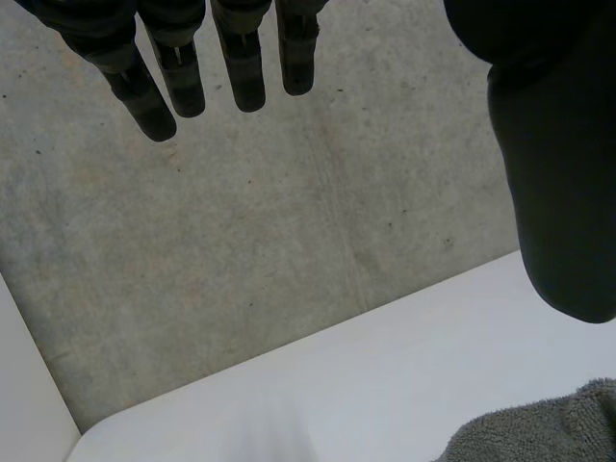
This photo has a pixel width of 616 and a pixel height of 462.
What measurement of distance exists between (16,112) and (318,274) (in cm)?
57.2

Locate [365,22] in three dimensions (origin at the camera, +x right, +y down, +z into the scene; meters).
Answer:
(0.104, -0.392, 0.695)

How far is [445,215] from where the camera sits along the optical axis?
2.550 ft

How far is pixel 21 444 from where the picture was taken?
0.527m

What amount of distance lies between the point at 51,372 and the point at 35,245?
0.224 meters

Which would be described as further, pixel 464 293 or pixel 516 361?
pixel 464 293

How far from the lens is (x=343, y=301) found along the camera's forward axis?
0.753 meters

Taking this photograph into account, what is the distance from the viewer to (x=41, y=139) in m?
0.607

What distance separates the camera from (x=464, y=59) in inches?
29.34

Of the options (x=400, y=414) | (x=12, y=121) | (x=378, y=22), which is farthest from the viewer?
(x=378, y=22)

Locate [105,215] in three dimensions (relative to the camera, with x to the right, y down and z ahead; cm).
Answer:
(-34.7, -3.2, 64.0)

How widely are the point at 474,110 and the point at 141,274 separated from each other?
716 millimetres

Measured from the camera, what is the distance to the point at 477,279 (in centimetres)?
74.6

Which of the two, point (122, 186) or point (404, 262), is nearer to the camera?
point (122, 186)

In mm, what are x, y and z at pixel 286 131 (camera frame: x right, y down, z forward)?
(-41, -187, 688)

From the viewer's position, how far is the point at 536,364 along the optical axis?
478 millimetres

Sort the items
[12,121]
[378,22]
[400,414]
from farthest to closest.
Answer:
[378,22] > [12,121] > [400,414]

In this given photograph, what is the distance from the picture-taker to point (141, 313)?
67.2 centimetres

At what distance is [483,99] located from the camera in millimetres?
766

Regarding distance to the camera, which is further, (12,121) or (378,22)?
(378,22)

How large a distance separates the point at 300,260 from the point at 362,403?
0.971 feet

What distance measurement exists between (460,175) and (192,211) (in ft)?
1.755

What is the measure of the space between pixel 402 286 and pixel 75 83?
0.692 metres
